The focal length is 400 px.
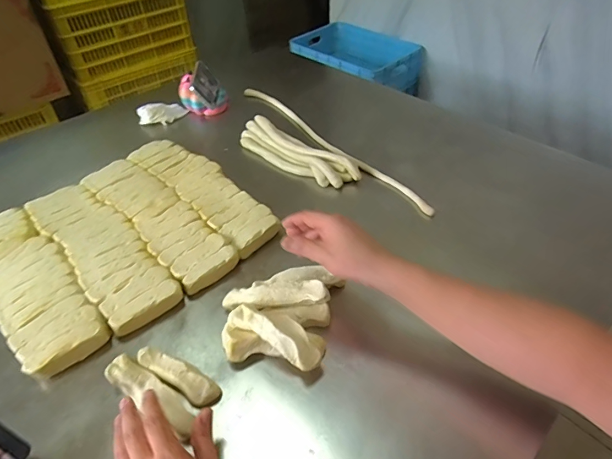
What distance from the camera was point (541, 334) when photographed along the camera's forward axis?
0.42 m

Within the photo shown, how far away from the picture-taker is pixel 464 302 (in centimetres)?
44.9

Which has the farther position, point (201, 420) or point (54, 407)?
point (54, 407)

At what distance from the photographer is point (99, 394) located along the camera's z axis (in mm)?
540

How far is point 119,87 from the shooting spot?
200.8 centimetres

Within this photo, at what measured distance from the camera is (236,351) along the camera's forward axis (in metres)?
0.54

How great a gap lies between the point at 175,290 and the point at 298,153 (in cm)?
40.2

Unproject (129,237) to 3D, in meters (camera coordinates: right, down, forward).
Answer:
(-0.292, 0.013, 0.675)

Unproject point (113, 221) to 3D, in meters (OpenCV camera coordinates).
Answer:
(-0.335, -0.014, 0.709)

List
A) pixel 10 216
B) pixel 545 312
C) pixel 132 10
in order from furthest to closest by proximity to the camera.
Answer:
1. pixel 132 10
2. pixel 10 216
3. pixel 545 312

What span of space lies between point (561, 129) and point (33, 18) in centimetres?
201.5

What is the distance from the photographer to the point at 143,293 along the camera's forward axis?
60.4 cm

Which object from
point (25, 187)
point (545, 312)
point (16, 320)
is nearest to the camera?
point (545, 312)

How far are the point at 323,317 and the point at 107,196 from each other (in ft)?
1.54

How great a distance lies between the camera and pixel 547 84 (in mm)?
1257

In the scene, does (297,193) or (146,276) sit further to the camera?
(297,193)

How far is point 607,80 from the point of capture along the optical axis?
1.09m

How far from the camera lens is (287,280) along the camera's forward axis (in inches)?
23.68

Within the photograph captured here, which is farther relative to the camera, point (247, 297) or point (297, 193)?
point (297, 193)

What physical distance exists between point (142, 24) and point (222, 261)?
1.73 m

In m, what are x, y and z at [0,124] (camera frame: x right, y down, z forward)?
(-1.334, -0.458, 1.797)

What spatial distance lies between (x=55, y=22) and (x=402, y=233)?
5.900 feet

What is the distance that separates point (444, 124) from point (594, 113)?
0.65 meters
